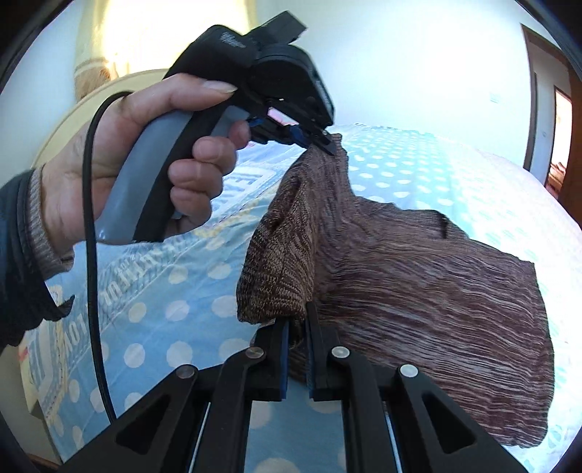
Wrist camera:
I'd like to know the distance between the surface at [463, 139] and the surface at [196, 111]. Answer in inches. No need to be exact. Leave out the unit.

83

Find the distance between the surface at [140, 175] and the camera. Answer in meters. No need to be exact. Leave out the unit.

0.08

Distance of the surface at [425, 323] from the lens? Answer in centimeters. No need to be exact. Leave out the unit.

16

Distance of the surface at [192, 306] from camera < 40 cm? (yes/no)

yes

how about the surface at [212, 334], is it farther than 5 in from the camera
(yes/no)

yes

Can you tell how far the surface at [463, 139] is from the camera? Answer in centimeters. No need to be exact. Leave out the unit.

130

